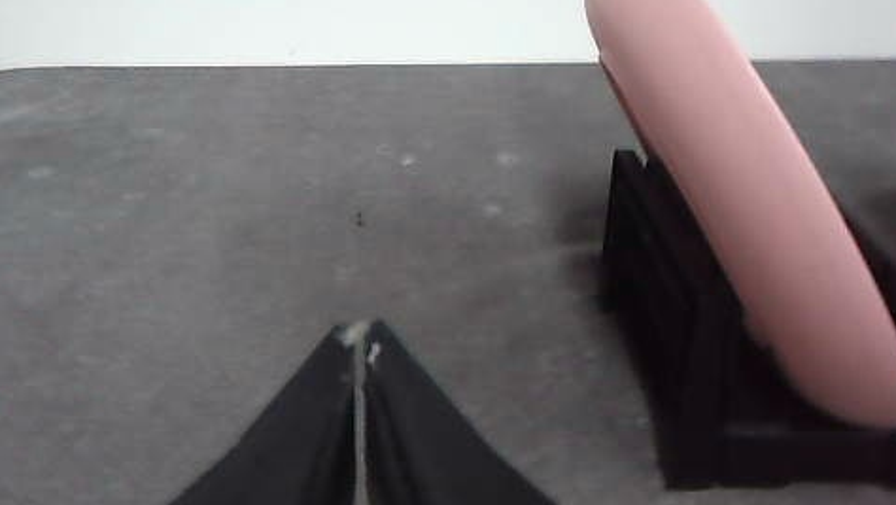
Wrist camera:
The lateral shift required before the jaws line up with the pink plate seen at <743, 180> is 10.3 cm right.
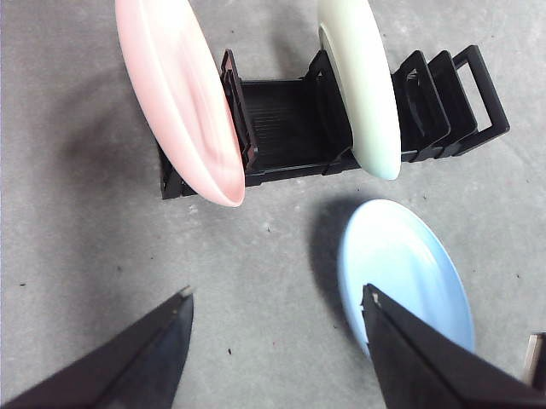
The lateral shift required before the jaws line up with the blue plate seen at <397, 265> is 13.4 cm right.
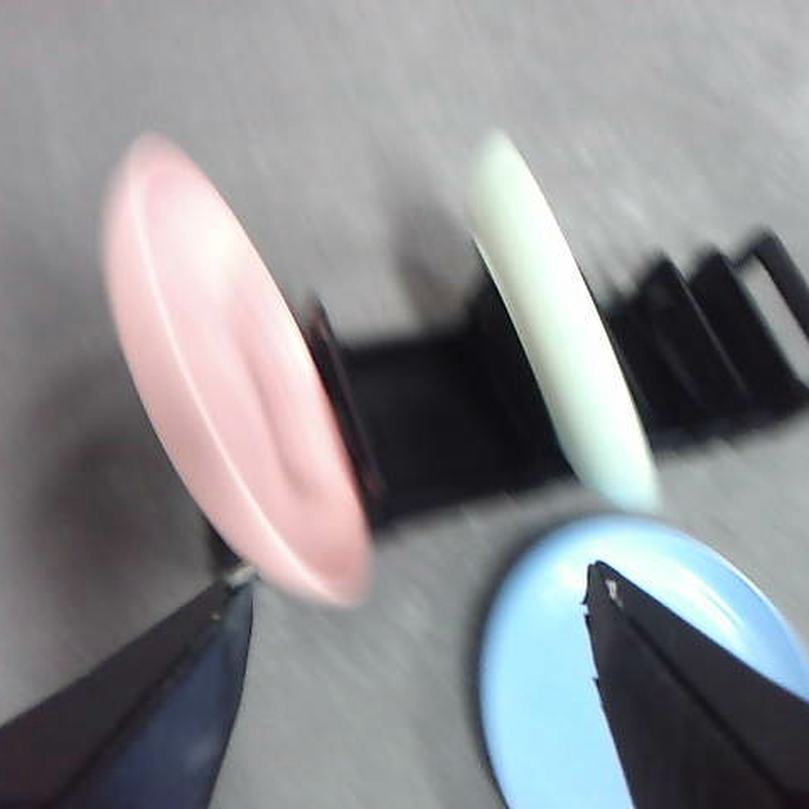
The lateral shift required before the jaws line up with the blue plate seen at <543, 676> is 6.4 cm right.
